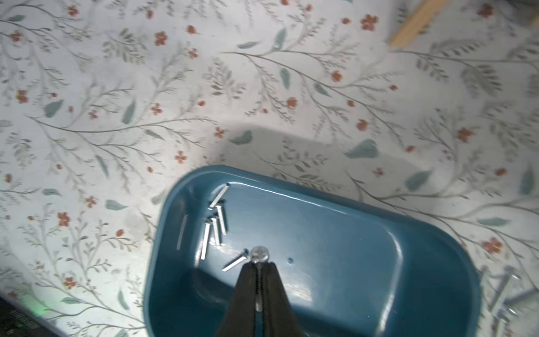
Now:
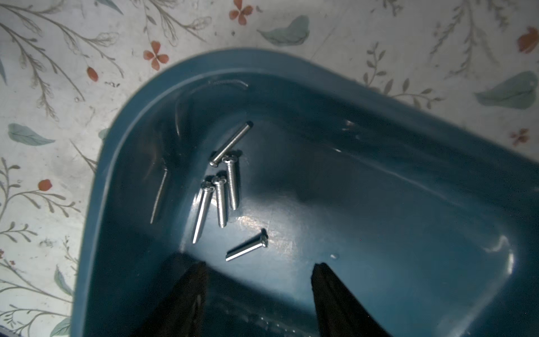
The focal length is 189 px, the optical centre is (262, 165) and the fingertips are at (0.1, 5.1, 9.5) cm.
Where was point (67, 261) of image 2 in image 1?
[126, 282]
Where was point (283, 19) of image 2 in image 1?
[239, 133]
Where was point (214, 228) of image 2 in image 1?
[214, 249]
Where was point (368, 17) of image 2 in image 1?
[279, 126]
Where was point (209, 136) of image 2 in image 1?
[207, 194]
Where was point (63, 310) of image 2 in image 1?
[120, 322]
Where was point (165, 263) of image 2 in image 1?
[186, 275]
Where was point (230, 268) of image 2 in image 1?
[226, 276]
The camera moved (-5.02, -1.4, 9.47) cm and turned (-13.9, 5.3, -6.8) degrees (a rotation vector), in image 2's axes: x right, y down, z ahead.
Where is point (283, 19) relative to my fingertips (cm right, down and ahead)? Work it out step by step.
Same point in image 1: (239, 133)
Lens distortion: small, but non-square pixels can throw off triangulation
Depth by eye ≈ 10.5 cm
Right of the camera ≈ 1.1 cm
Down from the camera ≈ -7.6 cm
Offset = (right, down, depth) − fingertips = (1.1, -7.6, 10.5) − (0.1, 5.1, 9.5) = (1.0, -12.7, 1.0) cm
Would the fingertips close on that exact spot? no
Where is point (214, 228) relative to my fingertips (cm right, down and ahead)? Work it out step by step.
Same point in image 1: (214, 249)
Lens distortion: small, but non-square pixels can throw off triangulation
Depth by eye ≈ 13.4 cm
Right of the camera ≈ -3.4 cm
Down from the camera ≈ 4.1 cm
Offset = (right, down, depth) − fingertips = (-3.4, 4.1, 13.4) − (0.1, 5.1, 9.5) = (-3.5, -1.0, 3.9) cm
Would the fingertips close on that exact spot? no
